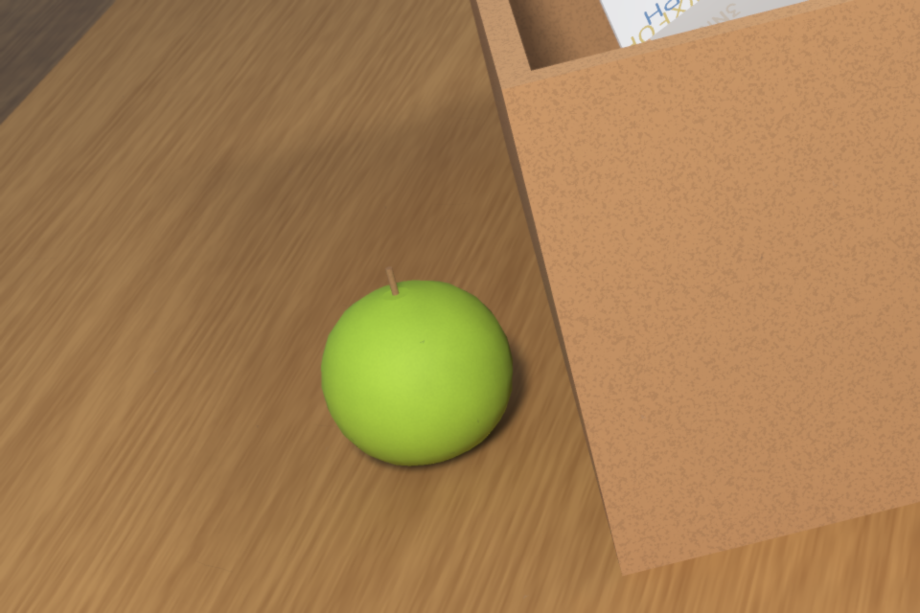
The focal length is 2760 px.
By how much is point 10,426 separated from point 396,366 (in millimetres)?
222

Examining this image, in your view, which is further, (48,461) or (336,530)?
(48,461)

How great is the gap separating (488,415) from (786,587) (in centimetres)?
15.2

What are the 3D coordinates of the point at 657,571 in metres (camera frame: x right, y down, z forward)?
(0.063, 0.085, 0.884)

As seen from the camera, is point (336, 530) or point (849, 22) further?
point (336, 530)

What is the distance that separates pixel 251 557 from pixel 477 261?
0.230 meters

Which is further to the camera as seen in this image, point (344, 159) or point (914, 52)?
point (344, 159)

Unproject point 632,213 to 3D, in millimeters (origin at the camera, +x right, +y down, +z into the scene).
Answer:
(52, -28, 837)

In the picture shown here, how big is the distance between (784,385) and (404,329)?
0.501 ft

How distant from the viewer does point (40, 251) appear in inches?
50.28

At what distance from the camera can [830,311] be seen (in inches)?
33.66

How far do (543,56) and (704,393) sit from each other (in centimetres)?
39.1

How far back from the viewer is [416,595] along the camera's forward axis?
2.974 feet

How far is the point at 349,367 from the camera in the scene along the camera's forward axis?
3.153ft

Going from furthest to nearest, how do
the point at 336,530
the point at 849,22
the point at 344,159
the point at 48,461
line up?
the point at 344,159 > the point at 48,461 > the point at 336,530 > the point at 849,22

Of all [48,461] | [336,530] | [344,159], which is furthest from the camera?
[344,159]

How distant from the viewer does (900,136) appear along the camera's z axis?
83.4 centimetres

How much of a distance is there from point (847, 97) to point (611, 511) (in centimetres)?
15.3

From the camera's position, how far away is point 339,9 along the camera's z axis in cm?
150.4

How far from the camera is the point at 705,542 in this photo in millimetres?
884

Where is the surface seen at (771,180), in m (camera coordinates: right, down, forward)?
(0.094, -0.038, 0.836)

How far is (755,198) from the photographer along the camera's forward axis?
83.8 centimetres

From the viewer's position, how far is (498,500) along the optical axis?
37.49 inches
